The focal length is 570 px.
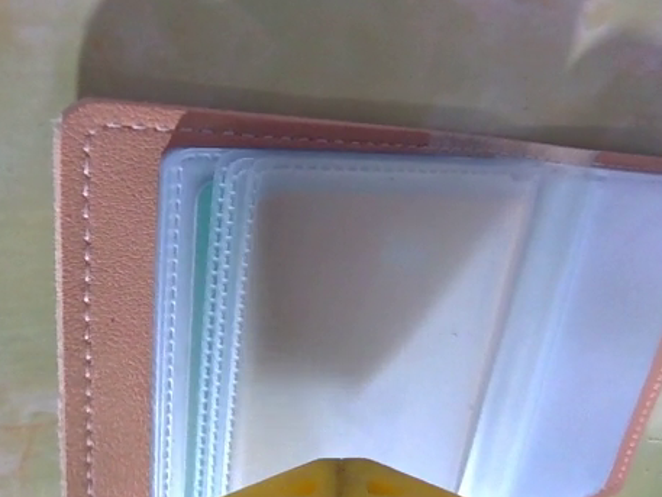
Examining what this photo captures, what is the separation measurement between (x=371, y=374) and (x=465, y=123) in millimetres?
49

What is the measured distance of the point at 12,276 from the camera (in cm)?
7.7

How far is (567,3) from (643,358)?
3.66 inches

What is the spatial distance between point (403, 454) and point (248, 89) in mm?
74

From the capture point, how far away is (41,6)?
0.069m

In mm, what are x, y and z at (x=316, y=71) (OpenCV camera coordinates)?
(-2, -27, 89)

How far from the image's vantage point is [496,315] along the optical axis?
11.2cm

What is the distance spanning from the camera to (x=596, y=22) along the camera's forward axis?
11.5cm

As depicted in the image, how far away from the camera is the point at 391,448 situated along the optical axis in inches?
4.29

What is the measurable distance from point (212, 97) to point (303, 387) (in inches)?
1.89

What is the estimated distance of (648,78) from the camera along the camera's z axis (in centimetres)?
12.8

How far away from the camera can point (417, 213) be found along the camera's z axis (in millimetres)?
94

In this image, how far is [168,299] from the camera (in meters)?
0.082

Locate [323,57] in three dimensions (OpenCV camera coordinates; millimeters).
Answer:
(-1, -29, 89)

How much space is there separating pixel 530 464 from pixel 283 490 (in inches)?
3.38

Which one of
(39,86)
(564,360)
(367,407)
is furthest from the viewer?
(564,360)

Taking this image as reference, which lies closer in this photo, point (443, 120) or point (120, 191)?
point (120, 191)

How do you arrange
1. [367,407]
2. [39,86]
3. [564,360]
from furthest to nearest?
1. [564,360]
2. [367,407]
3. [39,86]

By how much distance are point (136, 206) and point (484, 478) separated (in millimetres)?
102

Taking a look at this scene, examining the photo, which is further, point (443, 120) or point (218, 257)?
point (443, 120)

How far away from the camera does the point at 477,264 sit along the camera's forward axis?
4.10 inches

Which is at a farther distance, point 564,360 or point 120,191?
point 564,360

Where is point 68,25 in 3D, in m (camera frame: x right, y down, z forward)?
(-0.032, -0.028, 0.071)
